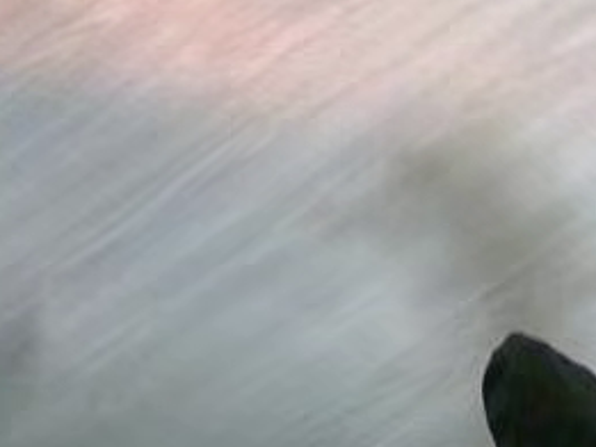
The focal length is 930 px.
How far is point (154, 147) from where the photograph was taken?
650 millimetres

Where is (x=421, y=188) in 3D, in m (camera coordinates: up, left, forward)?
(0.023, -0.080, 0.642)

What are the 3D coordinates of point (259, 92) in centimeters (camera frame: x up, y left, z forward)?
(9.2, 2.8, 65.8)

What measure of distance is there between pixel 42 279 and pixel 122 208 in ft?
0.243

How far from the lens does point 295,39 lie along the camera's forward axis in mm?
667

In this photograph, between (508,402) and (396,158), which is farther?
(396,158)

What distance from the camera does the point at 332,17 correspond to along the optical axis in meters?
0.671

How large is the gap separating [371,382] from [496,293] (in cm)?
10.0

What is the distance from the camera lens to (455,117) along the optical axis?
2.141ft

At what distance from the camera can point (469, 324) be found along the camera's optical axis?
2.033 feet

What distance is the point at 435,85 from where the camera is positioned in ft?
2.157

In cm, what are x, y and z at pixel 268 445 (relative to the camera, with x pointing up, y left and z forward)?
(-14.3, 2.0, 60.2)

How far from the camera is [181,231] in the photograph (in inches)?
24.99

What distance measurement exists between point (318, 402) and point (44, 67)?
31.0cm

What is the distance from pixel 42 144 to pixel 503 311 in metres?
0.334

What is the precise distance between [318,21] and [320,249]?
166 mm

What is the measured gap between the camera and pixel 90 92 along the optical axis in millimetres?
661

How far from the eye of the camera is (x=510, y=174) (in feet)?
2.117

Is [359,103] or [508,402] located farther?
[359,103]

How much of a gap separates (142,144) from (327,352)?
19.2cm
